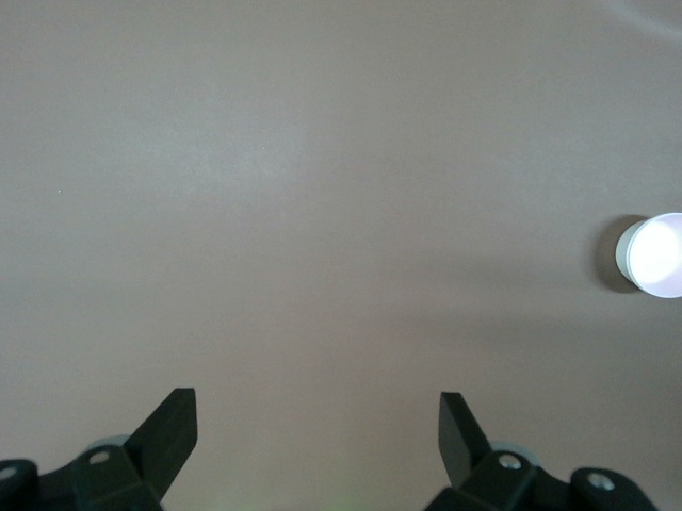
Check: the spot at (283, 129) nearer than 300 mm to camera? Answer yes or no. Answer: no
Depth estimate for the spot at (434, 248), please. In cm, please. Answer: Its depth is about 62.7 cm.
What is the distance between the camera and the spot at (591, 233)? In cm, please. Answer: The depth is 61.7 cm.
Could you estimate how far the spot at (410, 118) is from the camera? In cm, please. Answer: Close to 60.6 cm.
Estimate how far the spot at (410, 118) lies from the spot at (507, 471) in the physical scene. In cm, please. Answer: About 56.8 cm apart.
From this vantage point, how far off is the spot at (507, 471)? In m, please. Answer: About 0.105 m.
